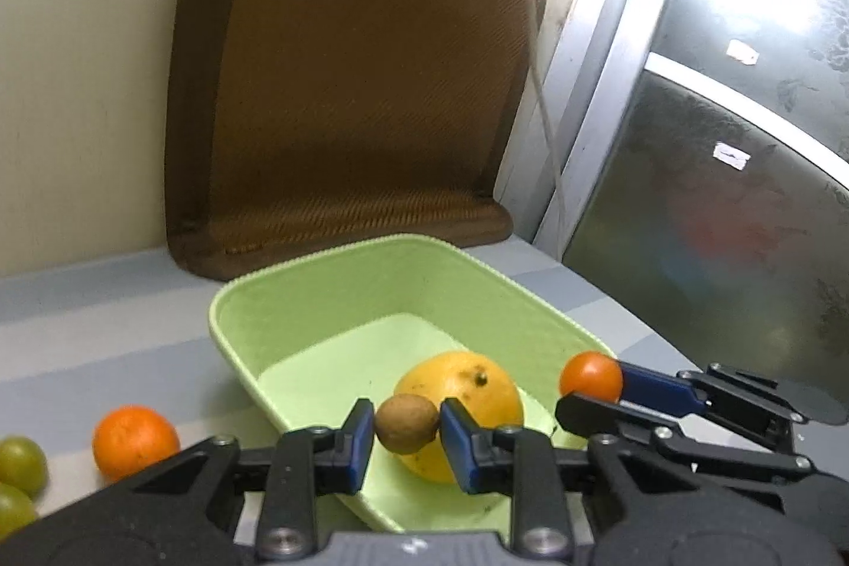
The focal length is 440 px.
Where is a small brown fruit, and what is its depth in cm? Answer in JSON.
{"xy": [406, 424], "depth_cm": 13.8}
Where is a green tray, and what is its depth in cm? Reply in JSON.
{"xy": [308, 309], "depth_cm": 26.1}
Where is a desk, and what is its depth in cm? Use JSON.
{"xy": [77, 327], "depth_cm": 24.2}
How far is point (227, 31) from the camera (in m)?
0.241
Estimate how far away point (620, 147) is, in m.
0.468
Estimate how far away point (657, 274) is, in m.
0.484
